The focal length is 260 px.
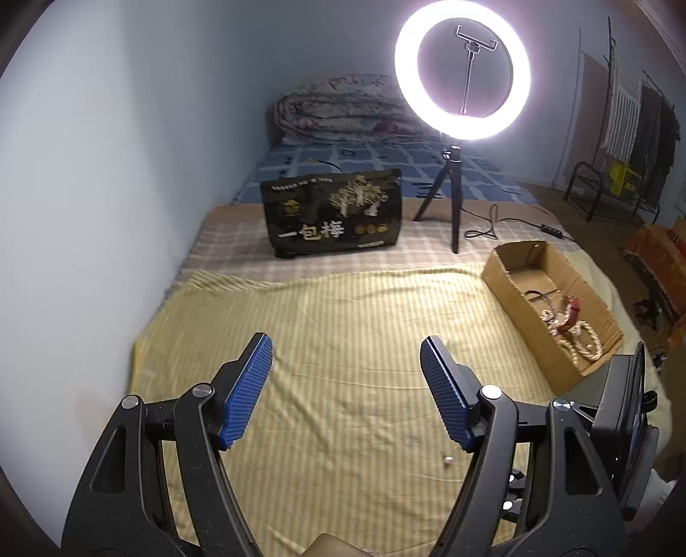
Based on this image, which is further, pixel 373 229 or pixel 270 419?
pixel 373 229

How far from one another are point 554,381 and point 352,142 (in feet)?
3.735

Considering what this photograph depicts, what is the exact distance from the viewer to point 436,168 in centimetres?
88.6

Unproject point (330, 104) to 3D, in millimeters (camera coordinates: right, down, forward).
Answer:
(-54, -705, 968)

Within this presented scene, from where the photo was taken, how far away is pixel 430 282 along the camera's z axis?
416mm

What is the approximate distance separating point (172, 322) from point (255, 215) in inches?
12.67

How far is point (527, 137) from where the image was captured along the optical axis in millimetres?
1458

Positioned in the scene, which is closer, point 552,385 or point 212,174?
point 552,385

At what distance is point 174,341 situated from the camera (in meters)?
0.322

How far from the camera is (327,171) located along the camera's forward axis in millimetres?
827

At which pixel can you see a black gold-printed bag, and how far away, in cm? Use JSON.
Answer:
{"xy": [335, 214], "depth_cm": 44.3}

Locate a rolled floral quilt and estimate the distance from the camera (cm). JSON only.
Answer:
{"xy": [339, 112], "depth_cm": 99.7}

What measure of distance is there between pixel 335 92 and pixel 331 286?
2.996ft

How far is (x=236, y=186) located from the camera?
738 millimetres

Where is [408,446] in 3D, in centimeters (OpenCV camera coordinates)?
(7.1, 19.2, 23.6)

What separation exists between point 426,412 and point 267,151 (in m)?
1.122

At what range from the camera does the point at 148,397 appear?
253mm

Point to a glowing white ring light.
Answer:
(463, 73)

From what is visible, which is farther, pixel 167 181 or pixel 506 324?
pixel 167 181

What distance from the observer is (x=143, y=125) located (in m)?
0.296
